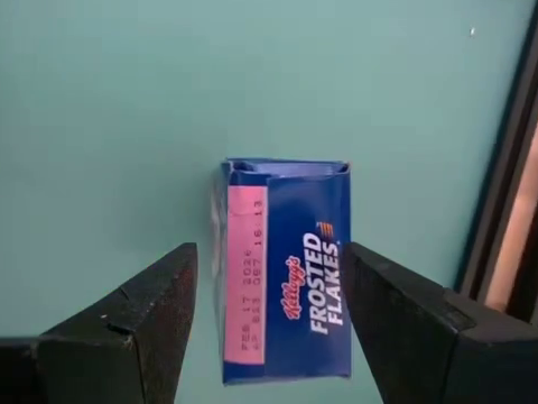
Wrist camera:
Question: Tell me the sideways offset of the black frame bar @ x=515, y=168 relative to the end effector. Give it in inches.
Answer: right 6.6 inches

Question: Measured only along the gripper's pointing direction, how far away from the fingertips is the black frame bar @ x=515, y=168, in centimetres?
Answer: about 13.5 centimetres

